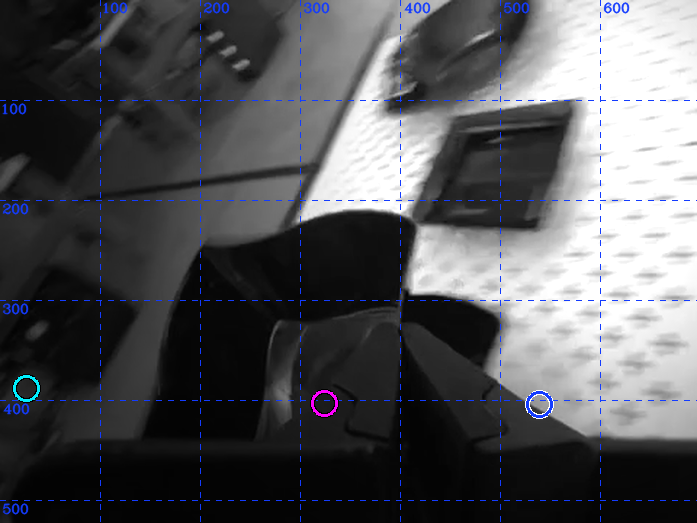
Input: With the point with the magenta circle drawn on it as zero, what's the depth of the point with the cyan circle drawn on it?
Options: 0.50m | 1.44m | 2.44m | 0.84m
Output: 2.44m
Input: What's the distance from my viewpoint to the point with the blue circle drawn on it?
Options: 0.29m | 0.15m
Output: 0.15m
